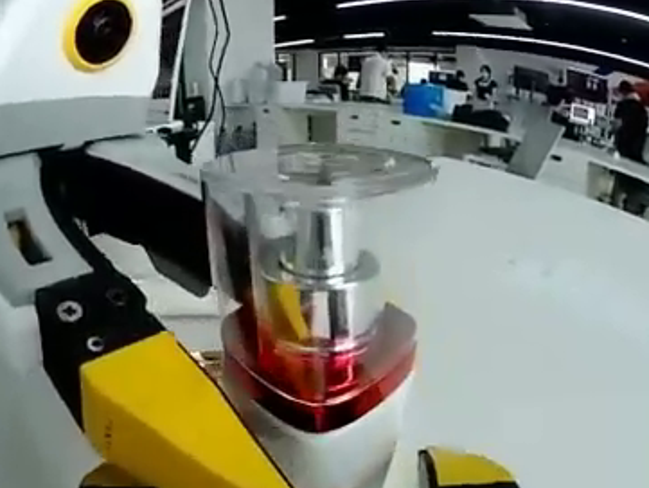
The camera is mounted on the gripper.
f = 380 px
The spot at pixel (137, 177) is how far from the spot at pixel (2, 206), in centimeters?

5.2 centimeters

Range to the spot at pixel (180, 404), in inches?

2.5 inches

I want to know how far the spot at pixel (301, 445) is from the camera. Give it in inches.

2.8 inches

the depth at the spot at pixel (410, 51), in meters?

5.338 meters

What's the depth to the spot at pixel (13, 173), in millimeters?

84 millimeters

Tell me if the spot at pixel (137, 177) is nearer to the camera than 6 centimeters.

no

